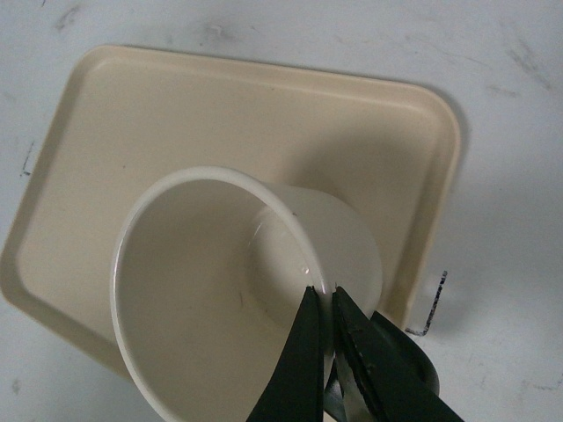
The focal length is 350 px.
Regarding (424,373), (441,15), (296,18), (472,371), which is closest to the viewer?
(424,373)

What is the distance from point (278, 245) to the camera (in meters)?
0.178

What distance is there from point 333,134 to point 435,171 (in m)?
0.061

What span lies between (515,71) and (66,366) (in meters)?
0.348

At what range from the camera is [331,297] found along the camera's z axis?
0.091 m

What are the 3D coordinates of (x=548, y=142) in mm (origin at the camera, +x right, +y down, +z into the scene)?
(132, -36, 172)

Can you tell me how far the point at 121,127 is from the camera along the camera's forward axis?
27.3 cm

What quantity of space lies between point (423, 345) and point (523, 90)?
142 millimetres

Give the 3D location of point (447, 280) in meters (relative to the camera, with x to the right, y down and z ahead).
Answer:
(0.084, 0.033, 0.177)

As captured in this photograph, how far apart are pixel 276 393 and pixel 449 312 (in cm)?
14.1

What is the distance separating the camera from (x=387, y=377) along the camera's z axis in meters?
0.065

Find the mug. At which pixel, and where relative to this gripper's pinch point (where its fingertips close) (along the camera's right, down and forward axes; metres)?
(203, 291), offset (-0.045, 0.013, 0.063)

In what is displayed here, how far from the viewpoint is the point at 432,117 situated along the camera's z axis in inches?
7.47

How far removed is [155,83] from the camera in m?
0.268

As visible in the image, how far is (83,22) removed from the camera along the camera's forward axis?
319mm

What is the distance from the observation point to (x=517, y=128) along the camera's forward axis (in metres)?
0.178

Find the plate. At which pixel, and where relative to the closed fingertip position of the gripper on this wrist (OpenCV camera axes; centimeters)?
(177, 115), offset (-8.4, -9.5, 15.4)

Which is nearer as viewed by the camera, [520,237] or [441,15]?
[520,237]

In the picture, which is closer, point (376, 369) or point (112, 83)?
point (376, 369)
